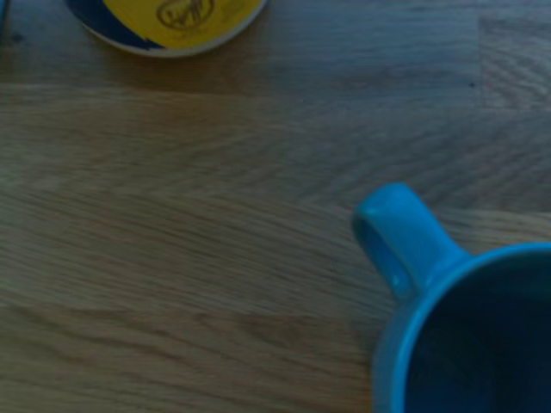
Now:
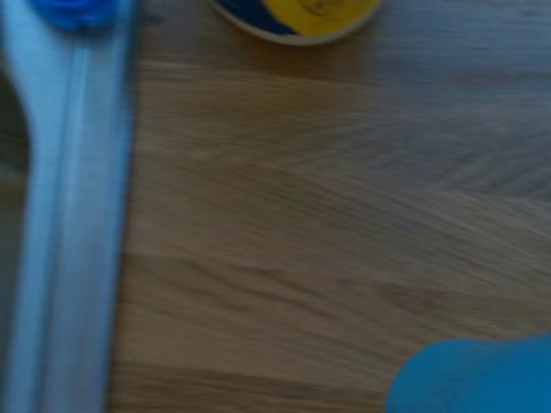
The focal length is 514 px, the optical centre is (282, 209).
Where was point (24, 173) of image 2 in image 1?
out of view
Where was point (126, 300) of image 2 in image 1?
out of view
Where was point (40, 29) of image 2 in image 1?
out of view
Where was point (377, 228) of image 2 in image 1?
[243, 251]
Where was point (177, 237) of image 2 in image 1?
[14, 280]
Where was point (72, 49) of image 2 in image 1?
out of view
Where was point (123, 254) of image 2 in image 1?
out of view
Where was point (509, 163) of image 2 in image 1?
[385, 167]
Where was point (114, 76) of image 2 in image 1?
out of view
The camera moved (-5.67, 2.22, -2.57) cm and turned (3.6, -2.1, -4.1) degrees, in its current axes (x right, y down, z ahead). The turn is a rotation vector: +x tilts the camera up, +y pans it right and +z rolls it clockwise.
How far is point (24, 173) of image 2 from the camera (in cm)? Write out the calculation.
Same point in image 1: out of view, so can't triangulate
Depth by eye ~ 24.8 cm
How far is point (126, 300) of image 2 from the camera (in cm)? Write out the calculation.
Same point in image 1: out of view, so can't triangulate
Depth by eye ~ 23.8 cm
